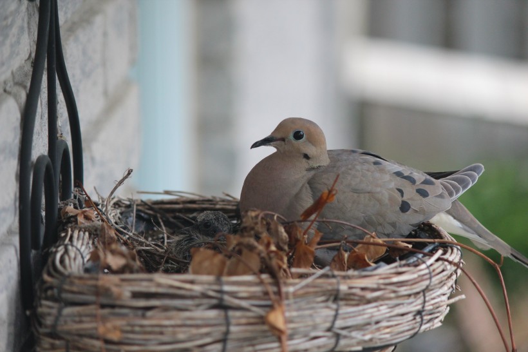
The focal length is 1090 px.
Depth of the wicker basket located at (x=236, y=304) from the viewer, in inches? Estimated at 30.2 inches.
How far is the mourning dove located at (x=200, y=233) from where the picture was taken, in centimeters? 102.1 centimeters, roughly.
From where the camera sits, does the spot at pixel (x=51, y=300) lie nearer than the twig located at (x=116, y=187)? yep
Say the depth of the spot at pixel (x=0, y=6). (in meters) Looks like 0.793 meters.
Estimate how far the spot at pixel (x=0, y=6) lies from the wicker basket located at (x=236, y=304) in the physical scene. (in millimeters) I get 275 millimeters.
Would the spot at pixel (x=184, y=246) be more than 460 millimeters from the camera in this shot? yep
